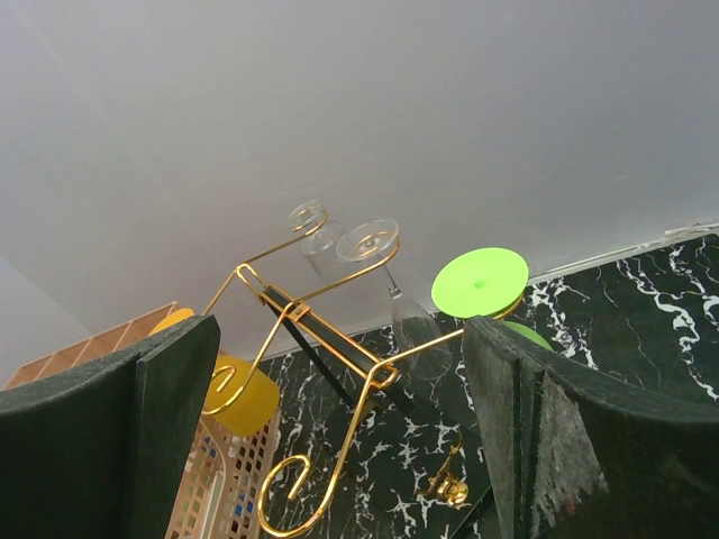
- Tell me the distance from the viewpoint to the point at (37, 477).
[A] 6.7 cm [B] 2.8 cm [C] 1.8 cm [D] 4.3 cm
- A
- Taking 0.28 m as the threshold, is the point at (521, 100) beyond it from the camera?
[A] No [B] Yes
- B
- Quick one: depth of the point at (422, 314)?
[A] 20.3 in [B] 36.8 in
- A
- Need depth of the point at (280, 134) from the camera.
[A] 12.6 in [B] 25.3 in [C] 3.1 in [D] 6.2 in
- B
